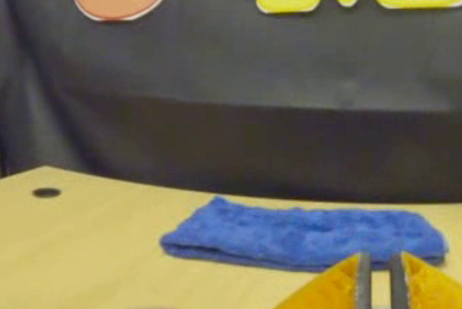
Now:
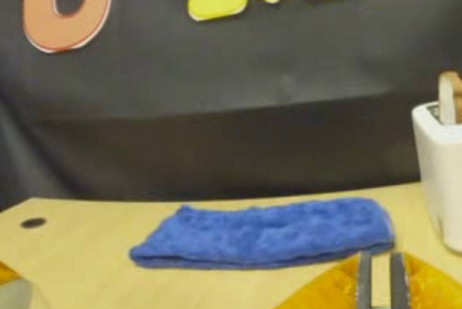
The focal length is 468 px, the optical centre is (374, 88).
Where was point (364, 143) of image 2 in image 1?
[416, 158]
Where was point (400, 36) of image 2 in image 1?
out of view
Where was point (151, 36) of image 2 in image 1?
[211, 20]
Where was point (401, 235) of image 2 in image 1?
[452, 250]
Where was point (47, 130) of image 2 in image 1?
[78, 99]
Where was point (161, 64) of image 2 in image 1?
[218, 50]
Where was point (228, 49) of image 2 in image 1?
[292, 45]
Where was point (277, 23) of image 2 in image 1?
[348, 27]
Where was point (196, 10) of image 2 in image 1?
[265, 2]
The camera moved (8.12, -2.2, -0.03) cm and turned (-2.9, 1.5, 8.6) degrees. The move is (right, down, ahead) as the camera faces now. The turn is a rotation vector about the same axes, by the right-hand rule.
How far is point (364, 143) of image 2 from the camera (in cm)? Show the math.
In image 1: (416, 158)
Lens distortion: too large to triangulate
Depth by eye ≈ 80.9 cm
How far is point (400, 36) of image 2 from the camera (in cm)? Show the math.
In image 1: out of view, so can't triangulate
Depth by eye ≈ 75.5 cm
